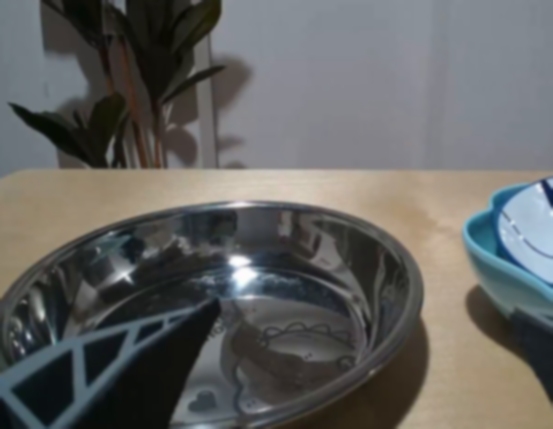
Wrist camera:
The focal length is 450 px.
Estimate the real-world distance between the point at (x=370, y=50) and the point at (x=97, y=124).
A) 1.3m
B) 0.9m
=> B) 0.9m
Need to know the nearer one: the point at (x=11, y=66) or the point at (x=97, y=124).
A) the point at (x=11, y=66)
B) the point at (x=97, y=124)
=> B) the point at (x=97, y=124)
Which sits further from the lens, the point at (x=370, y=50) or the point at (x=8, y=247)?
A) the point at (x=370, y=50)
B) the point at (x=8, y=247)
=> A) the point at (x=370, y=50)
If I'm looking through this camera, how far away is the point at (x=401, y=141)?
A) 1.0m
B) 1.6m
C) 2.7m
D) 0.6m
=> B) 1.6m
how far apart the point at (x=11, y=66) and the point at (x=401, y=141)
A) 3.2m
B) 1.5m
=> B) 1.5m
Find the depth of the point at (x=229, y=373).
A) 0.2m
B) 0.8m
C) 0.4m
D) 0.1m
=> A) 0.2m
